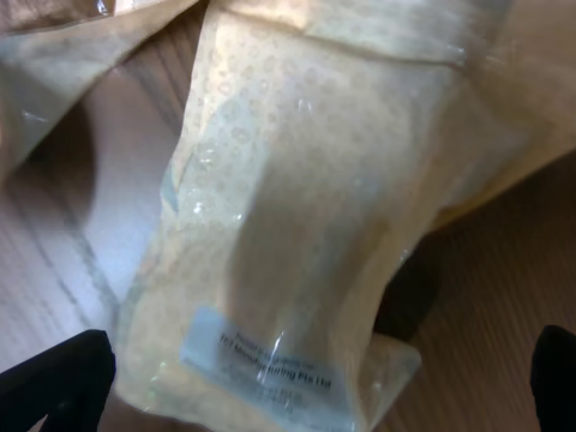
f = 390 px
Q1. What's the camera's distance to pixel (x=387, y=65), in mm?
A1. 139 mm

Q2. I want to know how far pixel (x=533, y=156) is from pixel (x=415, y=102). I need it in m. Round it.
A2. 0.04 m

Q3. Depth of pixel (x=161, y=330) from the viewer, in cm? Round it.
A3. 17 cm

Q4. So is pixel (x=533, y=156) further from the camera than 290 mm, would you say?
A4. No

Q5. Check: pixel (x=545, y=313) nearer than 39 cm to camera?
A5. Yes

